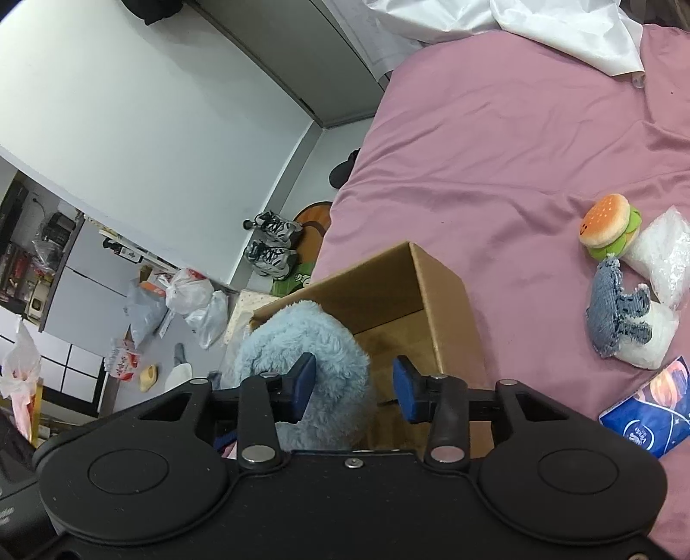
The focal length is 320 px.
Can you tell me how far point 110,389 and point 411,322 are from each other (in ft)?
8.981

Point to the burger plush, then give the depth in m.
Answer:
(607, 226), 0.157 m

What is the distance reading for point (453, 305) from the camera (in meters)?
0.191

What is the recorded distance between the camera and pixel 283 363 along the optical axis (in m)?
0.146

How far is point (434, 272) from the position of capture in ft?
0.619

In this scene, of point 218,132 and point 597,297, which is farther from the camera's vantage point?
point 218,132

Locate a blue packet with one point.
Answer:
[652,422]

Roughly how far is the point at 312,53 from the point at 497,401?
1381mm

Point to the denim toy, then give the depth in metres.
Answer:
[617,315], 0.143 metres

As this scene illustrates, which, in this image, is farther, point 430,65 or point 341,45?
point 341,45

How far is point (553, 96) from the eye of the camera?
0.859 feet

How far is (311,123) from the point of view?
1446mm

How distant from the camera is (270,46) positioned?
3.447 feet

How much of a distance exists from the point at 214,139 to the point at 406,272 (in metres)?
1.212

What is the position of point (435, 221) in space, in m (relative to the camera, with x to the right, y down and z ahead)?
(0.077, -0.060, 0.295)

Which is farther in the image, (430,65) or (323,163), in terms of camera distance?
(323,163)

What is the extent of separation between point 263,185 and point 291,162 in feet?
0.595

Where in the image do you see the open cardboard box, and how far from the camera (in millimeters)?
[431, 292], 172 millimeters

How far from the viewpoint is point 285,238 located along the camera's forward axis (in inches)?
44.53

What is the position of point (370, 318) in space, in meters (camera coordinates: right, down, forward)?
(0.014, 0.029, 0.272)

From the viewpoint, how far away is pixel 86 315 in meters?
1.621
